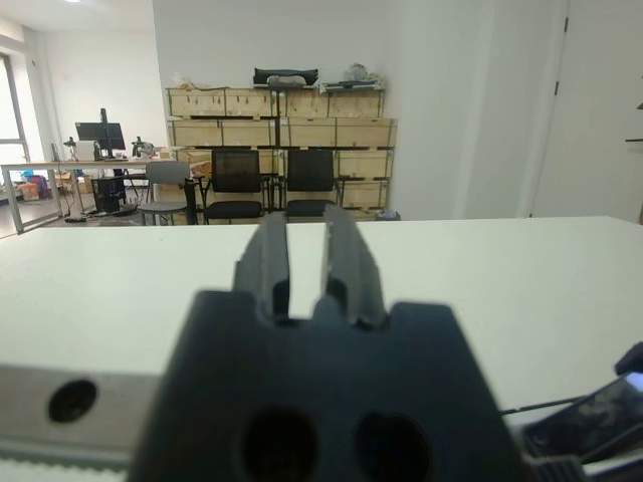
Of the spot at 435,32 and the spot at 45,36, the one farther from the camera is the spot at 45,36.
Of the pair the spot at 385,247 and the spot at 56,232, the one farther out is the spot at 56,232.
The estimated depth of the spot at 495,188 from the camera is 242 cm.
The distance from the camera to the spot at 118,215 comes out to 352 cm.
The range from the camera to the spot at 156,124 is 423 cm.
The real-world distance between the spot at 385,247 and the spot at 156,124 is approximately 466 cm.
